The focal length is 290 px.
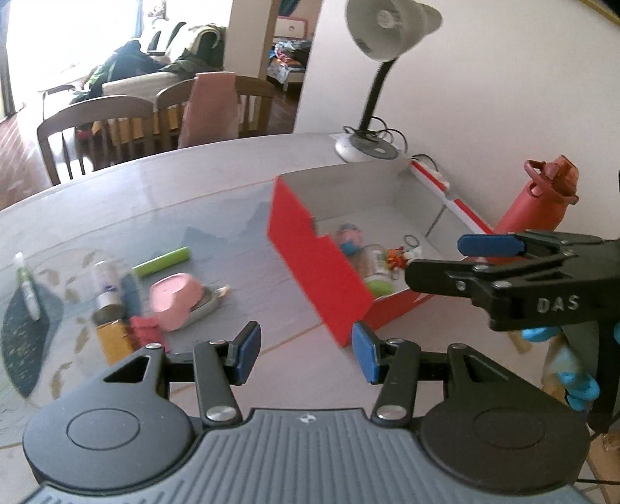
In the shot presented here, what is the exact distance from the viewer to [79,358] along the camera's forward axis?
0.241 m

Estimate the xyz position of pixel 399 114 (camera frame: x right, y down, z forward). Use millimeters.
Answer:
(275, -430, 765)

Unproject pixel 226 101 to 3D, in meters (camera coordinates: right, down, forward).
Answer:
(-0.285, -0.548, 0.884)

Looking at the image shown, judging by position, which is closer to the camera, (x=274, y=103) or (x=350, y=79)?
(x=350, y=79)

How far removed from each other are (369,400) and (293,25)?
5287mm

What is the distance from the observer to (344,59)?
83.4 cm

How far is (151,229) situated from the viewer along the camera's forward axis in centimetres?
38.7

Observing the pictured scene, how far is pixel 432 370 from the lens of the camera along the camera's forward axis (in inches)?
3.46

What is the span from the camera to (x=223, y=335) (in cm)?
30.9

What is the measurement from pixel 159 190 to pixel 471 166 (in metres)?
0.718

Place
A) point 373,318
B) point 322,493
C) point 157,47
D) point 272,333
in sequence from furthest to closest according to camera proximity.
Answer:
point 157,47 → point 272,333 → point 373,318 → point 322,493

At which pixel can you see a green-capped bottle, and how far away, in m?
(378, 277), 0.350 m

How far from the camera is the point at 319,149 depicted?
63.6cm

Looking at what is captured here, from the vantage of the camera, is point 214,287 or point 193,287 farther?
point 214,287

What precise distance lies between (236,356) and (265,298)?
0.850 feet

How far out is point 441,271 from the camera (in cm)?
12.6

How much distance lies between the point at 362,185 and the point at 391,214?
0.314 ft

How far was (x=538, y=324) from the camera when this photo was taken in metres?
0.085
